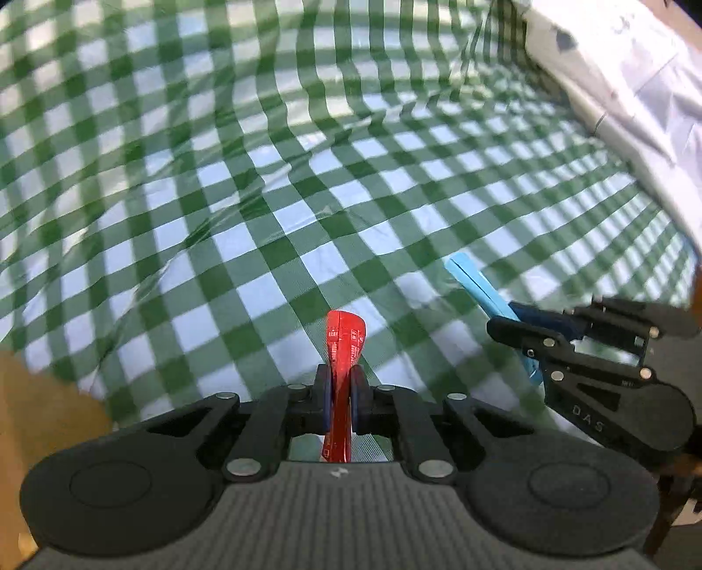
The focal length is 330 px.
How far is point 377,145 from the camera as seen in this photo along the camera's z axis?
341 mm

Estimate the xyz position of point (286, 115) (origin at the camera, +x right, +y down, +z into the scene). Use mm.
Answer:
(-64, -207, 338)

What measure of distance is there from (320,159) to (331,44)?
0.184 metres

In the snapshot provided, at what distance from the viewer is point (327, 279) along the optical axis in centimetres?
25.9

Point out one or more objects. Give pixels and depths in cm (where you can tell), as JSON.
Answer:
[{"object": "red snack packet", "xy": [345, 347], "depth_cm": 15.4}, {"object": "light blue snack packet", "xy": [476, 285]}]

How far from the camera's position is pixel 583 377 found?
128 millimetres

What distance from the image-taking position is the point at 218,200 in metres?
0.286

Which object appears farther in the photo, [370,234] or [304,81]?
[304,81]

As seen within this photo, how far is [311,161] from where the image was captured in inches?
12.51

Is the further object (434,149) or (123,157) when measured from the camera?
(434,149)

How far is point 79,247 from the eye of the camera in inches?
9.70

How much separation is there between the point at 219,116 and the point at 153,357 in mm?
264

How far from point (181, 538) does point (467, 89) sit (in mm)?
598

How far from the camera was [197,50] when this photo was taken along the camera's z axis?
0.849ft

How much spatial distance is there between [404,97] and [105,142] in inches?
15.40

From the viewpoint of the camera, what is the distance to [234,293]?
0.805 ft

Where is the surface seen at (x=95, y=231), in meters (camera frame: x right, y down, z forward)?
(-0.246, -0.061, 0.254)

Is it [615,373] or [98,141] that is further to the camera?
[98,141]
